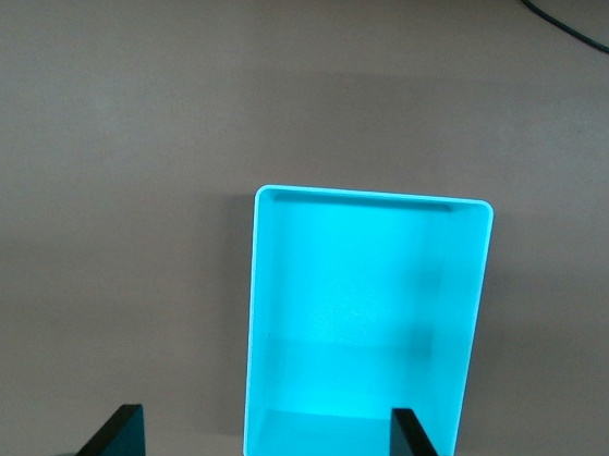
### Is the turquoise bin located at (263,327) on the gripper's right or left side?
left

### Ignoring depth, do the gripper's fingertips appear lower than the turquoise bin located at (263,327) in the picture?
yes

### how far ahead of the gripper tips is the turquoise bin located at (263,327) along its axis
34.8 centimetres

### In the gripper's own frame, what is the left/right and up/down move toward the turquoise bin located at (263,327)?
3.0 centimetres to the left; 5.9 centimetres down

